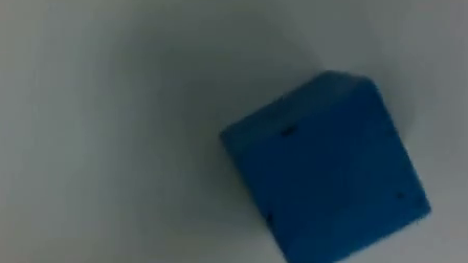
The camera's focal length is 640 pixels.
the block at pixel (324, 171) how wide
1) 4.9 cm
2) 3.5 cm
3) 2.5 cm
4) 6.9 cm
1

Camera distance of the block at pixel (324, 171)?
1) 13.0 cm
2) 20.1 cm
2

